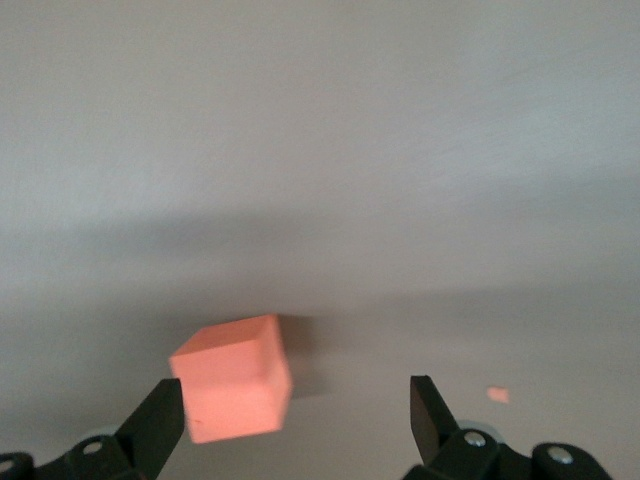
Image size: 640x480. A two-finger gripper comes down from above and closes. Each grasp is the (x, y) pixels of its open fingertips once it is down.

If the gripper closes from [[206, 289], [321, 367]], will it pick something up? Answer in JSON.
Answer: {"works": false, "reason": "slips"}

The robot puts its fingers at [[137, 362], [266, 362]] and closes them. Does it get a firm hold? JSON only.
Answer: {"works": false, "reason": "finger_hits_object"}

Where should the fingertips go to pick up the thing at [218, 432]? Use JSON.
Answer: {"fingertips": [[175, 337], [290, 411]]}

